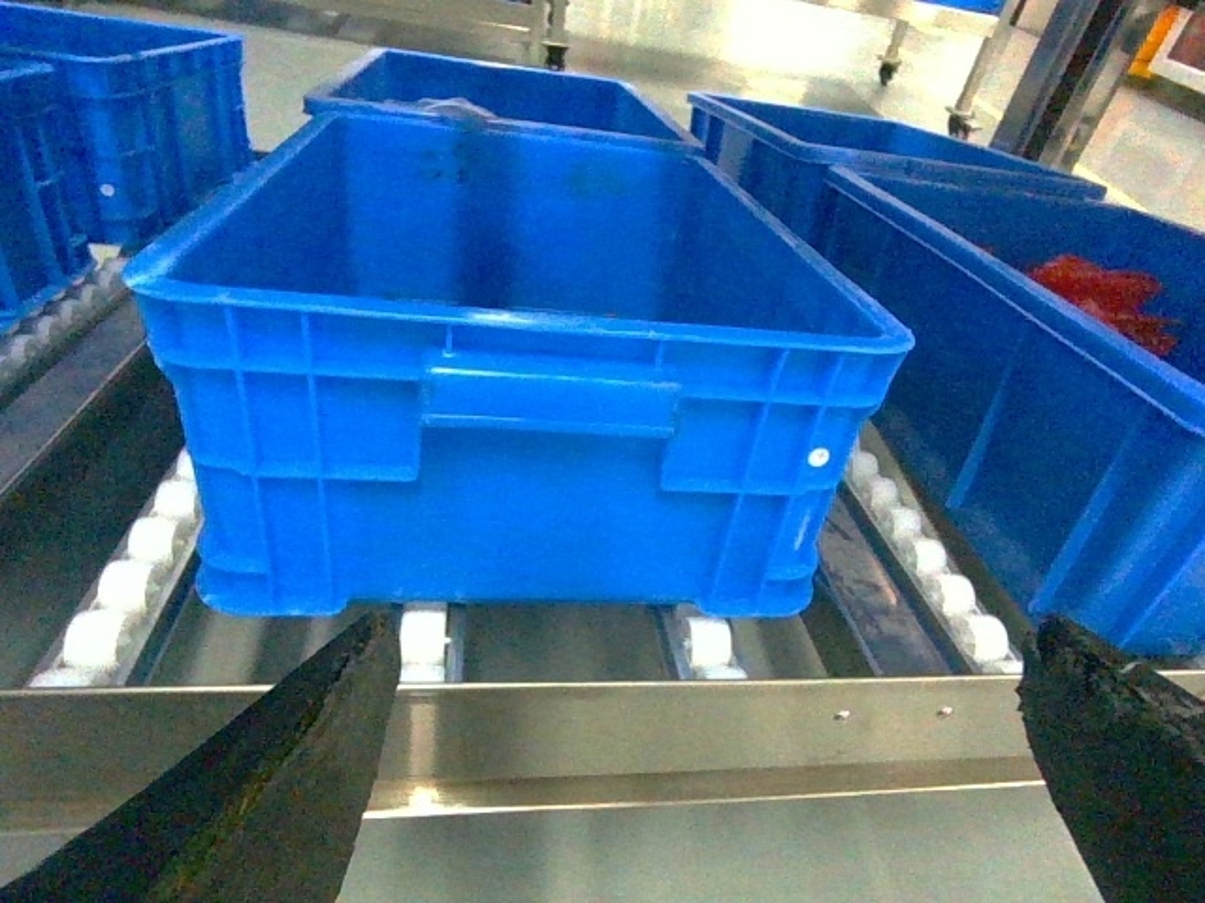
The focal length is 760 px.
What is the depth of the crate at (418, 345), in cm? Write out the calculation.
Real span ≈ 30.6 cm
Opposite edges: (149, 345), (910, 345)
Apparent span = 910 - 149 = 761 px
Depth = focal length · real span / apparent span = 760 · 30.6 / 761 = 30.6 cm
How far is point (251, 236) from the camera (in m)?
0.386
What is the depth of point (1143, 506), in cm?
37.2
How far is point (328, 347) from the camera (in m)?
0.285
